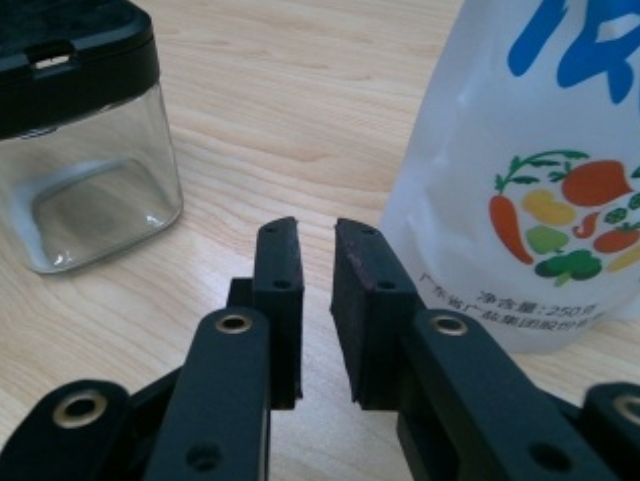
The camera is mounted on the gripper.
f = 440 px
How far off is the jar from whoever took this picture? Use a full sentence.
The jar is at a depth of 5.0 inches.
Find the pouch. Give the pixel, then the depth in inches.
(590, 168), 4.1 inches
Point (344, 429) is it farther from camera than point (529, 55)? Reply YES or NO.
YES
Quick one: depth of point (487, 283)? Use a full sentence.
From the viewpoint of this photo, point (487, 283) is 5.4 inches away.
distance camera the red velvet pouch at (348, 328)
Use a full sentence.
I'd need a view that shows the red velvet pouch, and this one doesn't.
